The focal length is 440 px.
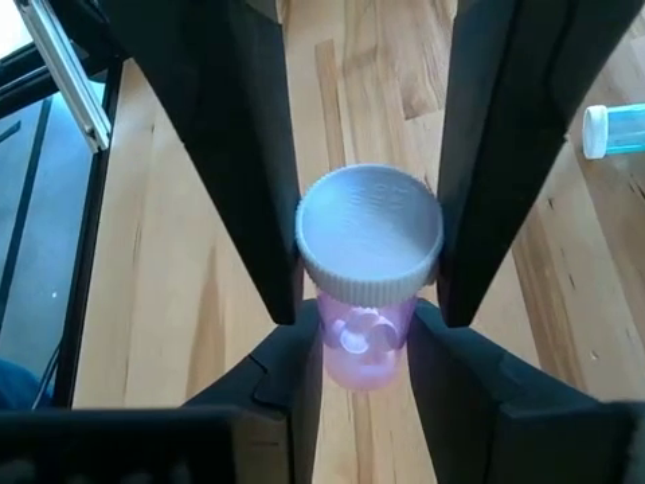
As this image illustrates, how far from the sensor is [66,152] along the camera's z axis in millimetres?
1899

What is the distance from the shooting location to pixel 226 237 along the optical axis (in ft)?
1.025

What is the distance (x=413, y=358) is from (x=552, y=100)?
6.2 centimetres

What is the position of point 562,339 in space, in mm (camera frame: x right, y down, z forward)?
(115, 47, 206)

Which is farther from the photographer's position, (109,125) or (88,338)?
(109,125)

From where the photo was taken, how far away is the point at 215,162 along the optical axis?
0.200 feet

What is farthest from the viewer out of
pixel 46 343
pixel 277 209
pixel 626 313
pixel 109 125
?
pixel 46 343

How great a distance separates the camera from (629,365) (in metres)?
0.192

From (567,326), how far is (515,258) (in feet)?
0.135

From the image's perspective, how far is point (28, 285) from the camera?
169.8 centimetres

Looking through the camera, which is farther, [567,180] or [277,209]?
[567,180]

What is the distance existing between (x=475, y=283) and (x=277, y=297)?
1.35 inches

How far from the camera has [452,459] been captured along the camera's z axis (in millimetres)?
76

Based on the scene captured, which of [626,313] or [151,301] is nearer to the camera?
[626,313]

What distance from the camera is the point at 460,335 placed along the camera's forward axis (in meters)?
0.083

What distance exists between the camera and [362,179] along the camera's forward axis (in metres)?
0.079

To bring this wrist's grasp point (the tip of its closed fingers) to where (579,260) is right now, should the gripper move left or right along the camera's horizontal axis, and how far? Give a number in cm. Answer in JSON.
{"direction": "right", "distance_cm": 11.7}

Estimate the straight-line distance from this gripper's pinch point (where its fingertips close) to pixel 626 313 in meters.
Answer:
0.159

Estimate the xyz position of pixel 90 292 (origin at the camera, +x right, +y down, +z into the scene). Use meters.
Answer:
(-0.186, 0.041, 0.350)

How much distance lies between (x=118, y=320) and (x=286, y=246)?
0.986ft

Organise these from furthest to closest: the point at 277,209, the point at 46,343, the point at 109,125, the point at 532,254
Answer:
the point at 46,343 → the point at 109,125 → the point at 532,254 → the point at 277,209

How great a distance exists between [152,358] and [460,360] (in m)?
0.276

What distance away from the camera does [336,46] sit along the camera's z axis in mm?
332

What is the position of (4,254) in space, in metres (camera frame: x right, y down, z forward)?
(-1.336, 0.054, 1.828)

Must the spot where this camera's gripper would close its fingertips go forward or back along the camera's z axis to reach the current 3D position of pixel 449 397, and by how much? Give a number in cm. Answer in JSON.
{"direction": "back", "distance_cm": 3.3}

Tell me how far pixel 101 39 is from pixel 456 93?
1.514 feet

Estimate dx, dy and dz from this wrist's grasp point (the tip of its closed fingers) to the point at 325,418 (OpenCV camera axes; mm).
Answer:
(-10, 79, 131)
